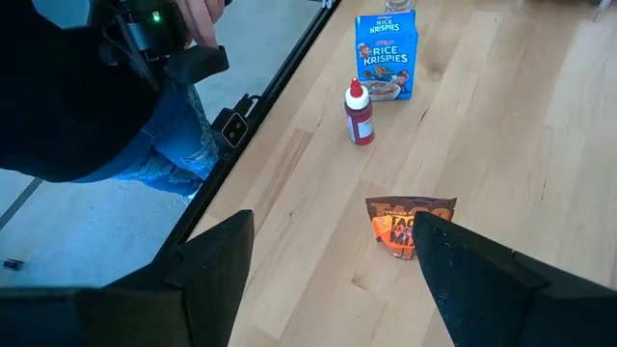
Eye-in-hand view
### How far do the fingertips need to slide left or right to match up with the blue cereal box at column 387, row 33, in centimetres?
Probably 8.4 cm to the right.

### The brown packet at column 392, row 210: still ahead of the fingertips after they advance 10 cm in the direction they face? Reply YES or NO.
YES

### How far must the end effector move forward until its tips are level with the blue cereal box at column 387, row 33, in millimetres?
About 311 mm.

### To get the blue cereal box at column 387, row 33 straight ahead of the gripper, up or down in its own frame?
You'd move up.

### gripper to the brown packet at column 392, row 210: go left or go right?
Right for the brown packet at column 392, row 210.

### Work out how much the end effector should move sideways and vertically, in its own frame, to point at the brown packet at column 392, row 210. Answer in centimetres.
Shift 7.1 cm to the right and 8.5 cm down.

